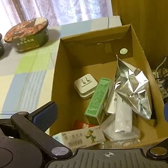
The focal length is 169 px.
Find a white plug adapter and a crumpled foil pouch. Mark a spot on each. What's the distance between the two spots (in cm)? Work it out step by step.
White plug adapter: pixel (84, 85), depth ≈ 46.2 cm
Crumpled foil pouch: pixel (132, 87), depth ≈ 36.9 cm
Difference in the image plane ≈ 11.9 cm
Depth difference = 46.2 - 36.9 = 9.3 cm
Distance = √(difference in the image plane² + depth difference²) = √(11.9² + 9.3²) = 15.1 cm
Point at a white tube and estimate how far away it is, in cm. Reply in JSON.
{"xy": [123, 115], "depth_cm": 36.7}
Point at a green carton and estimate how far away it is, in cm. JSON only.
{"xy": [97, 100], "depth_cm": 39.3}
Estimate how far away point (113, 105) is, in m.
0.401
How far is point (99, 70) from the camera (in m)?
0.537
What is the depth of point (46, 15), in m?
1.597
